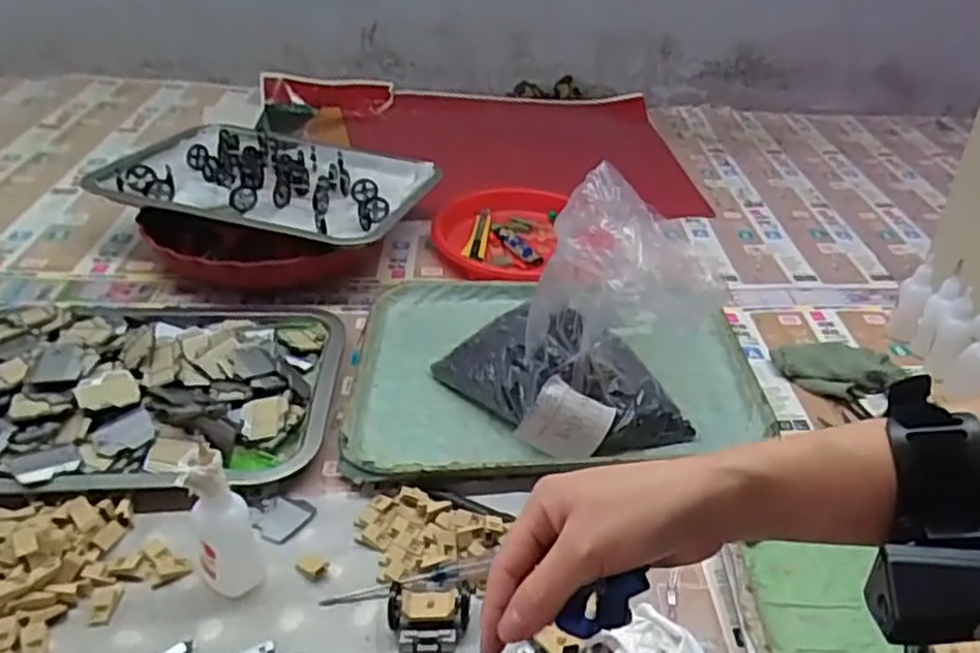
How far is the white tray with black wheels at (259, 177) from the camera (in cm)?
78.0
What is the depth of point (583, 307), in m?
0.49
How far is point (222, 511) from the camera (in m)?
0.42
